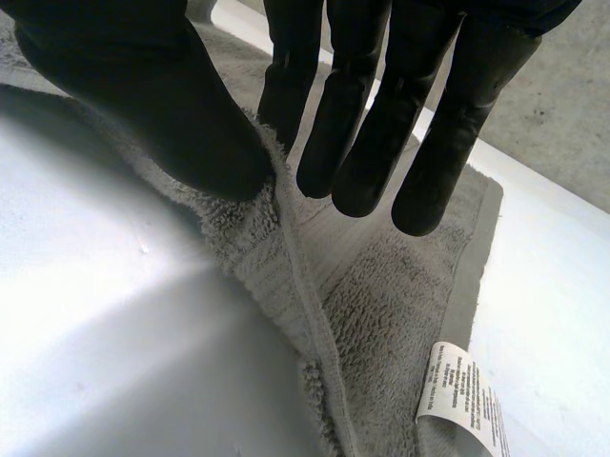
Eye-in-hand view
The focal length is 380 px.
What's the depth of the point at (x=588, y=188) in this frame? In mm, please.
around 563 mm
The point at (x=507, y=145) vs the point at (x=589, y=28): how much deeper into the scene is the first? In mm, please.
around 96 mm
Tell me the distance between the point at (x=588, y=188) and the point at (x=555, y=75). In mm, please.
around 177 mm
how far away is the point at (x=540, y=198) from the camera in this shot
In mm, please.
around 495 mm
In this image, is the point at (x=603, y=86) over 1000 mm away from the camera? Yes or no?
no
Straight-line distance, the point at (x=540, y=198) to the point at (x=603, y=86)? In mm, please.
around 194 mm
